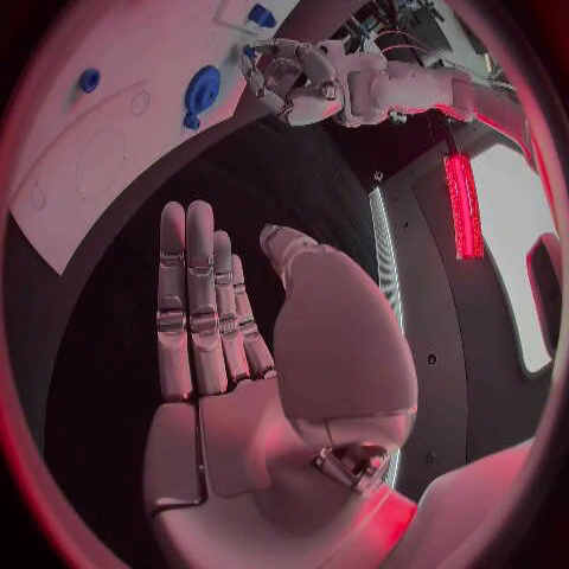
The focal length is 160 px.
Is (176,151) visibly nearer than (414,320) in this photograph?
Yes

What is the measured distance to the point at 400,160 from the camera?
6.969ft

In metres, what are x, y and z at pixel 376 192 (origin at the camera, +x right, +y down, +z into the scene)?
(1.844, -1.423, 2.544)

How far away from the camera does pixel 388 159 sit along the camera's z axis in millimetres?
2169

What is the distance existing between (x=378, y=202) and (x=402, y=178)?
605 mm

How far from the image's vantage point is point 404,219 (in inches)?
75.48

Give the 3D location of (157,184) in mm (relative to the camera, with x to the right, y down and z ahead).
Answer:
(-201, -132, 193)

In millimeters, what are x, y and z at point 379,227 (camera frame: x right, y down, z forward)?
(1654, -772, 2282)

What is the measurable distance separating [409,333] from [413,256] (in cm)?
83.8

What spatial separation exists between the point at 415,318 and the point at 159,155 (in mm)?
2188

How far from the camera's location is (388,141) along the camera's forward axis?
1982mm

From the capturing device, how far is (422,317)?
1.36 metres

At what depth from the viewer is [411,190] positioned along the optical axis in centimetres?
191.4

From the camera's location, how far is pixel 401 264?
1.80m

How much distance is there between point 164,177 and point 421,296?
224.5cm

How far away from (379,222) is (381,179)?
2.663ft

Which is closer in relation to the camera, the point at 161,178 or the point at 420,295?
the point at 161,178

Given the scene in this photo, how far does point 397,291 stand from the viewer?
173.5 centimetres

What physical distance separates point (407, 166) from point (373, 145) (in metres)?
0.75

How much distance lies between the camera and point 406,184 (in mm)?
2031
